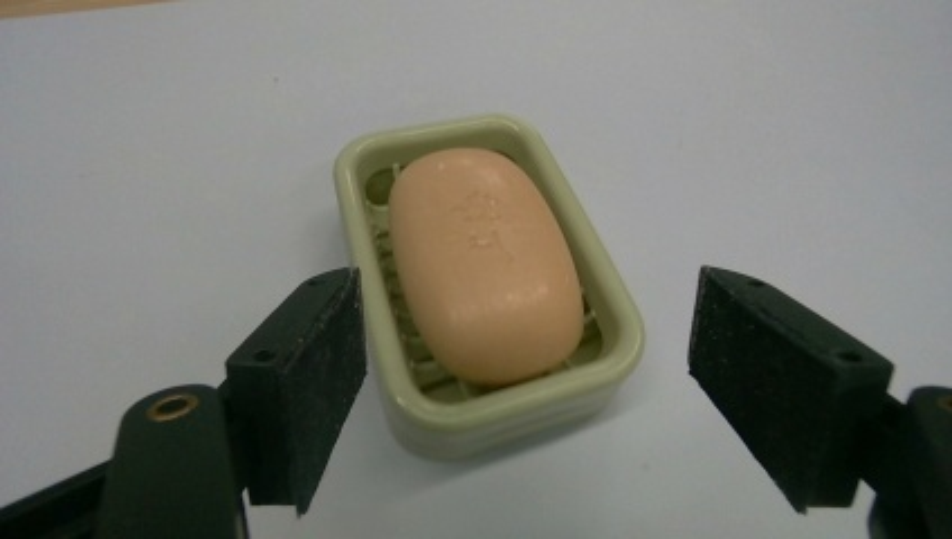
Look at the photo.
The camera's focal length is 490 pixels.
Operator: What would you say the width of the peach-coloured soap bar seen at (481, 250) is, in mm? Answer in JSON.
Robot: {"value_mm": 51}
